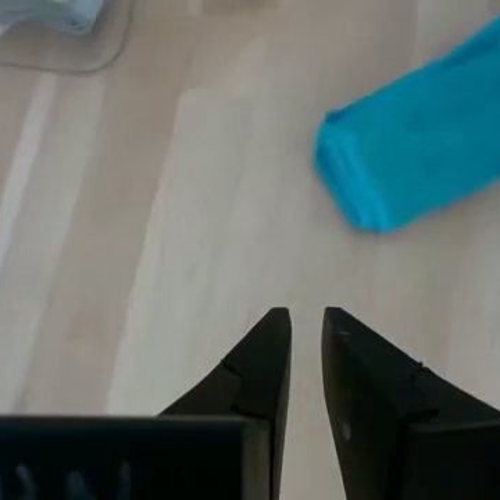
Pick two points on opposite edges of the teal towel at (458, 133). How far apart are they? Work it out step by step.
Real span ≈ 8.1 cm
Edges: (421, 68), (487, 185)
Span in pixels = √((487 - 421)² + (185 - 68)²) = 134 px
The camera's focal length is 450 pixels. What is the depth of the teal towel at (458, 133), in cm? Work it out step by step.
Distance from the camera = focal length × real span / span in pixels = 450 × 8.1 / 134 = 27.2 cm
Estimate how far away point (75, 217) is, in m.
0.27
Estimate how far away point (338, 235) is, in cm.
27.3
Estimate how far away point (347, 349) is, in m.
0.08
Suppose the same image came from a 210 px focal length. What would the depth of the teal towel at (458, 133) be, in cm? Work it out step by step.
Distance from the camera = focal length × real span / span in pixels = 210 × 8.1 / 134 = 12.7 cm
